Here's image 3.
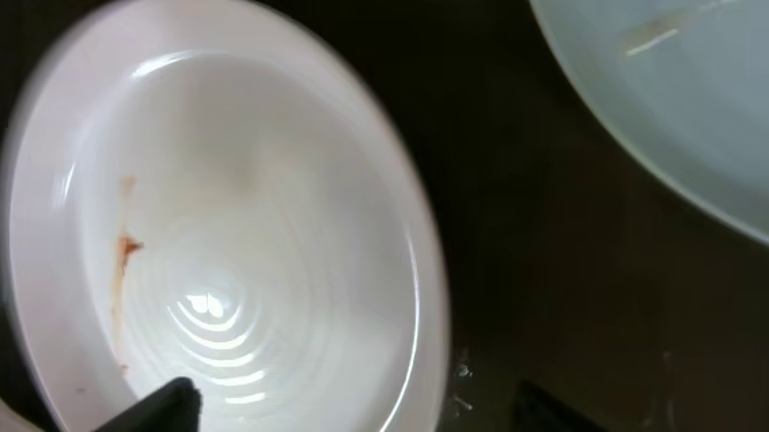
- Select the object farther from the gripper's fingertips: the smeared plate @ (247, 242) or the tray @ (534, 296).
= smeared plate
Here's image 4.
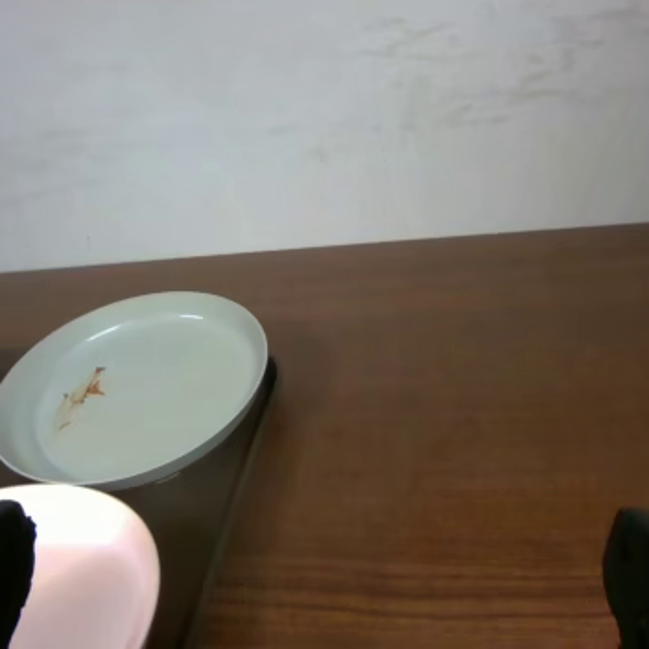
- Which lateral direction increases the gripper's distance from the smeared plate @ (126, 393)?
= right
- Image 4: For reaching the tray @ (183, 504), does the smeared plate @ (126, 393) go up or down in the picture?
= down
